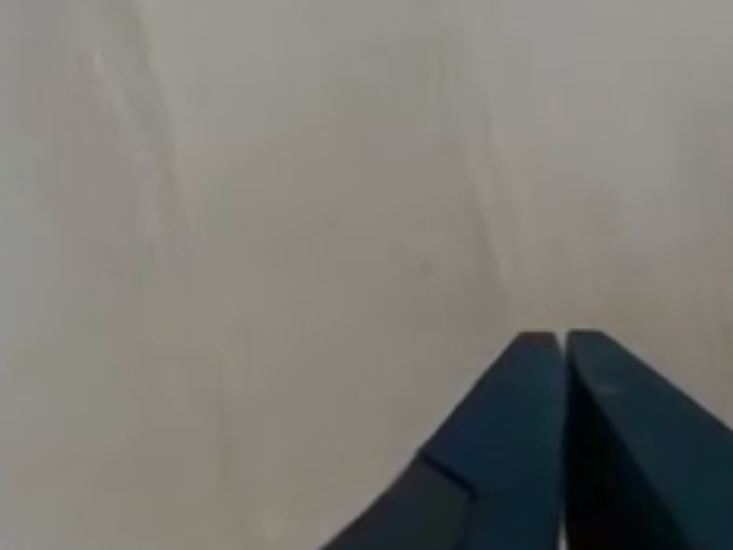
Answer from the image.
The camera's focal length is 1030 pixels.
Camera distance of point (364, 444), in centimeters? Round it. Close to 15cm.
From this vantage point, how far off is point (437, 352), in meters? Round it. Looks like 0.14m.
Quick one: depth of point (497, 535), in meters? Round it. 0.06m.
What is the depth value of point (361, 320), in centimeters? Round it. That's 15cm.
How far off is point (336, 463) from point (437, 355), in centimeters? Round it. It comes to 2cm.
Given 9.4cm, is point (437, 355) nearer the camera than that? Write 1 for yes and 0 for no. 0
